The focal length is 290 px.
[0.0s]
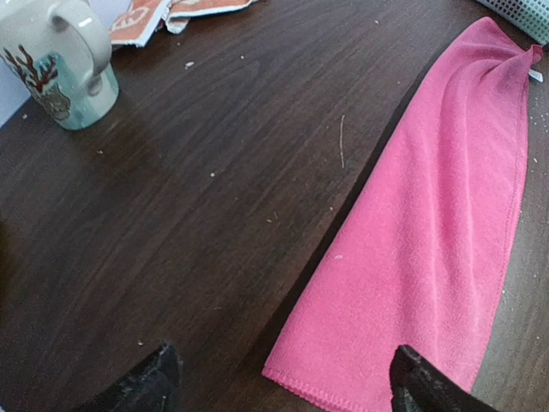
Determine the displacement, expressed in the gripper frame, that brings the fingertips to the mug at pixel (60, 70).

Left by 17.5 centimetres; up by 12.4 centimetres; forward by 12.7 centimetres.

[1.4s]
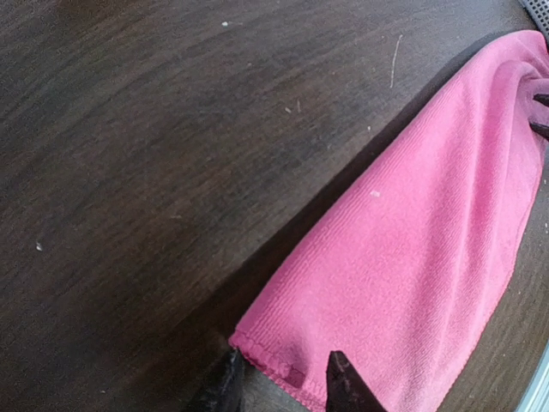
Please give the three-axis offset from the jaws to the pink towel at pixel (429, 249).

Right by 7.4 centimetres; up by 1.5 centimetres; forward by 5.3 centimetres.

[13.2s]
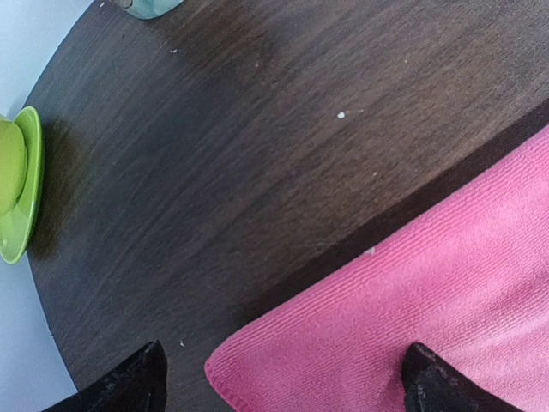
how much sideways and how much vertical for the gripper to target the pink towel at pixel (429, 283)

Right by 4.9 centimetres; up by 2.9 centimetres.

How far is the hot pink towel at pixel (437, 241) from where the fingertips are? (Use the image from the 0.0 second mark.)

15.0 centimetres.

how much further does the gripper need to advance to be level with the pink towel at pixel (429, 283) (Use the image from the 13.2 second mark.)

0.8 centimetres.

